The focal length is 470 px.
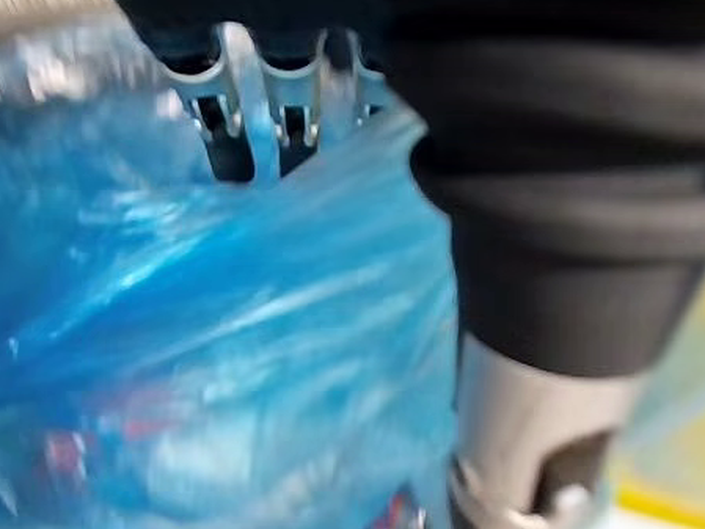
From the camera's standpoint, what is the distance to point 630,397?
6.7 cm

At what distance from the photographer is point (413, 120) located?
15.5 cm

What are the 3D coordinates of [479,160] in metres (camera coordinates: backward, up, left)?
(-0.058, 0.013, -0.015)

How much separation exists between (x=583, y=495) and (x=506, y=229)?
43 millimetres

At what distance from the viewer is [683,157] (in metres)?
0.05

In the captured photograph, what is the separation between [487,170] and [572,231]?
0.040 ft

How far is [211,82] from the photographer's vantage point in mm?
129

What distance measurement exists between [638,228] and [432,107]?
1.08 inches

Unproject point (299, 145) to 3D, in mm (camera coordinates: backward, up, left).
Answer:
(-149, 37, 17)

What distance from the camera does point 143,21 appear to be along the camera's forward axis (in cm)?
8.6

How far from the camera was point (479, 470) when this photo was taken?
7.1cm

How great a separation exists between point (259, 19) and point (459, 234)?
49 millimetres

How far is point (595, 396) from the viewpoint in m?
0.06

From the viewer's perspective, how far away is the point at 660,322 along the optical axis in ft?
0.20

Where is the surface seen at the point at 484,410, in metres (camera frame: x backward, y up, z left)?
(-0.069, -0.021, -0.019)

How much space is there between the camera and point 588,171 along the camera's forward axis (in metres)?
0.06

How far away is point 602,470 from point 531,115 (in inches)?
2.12
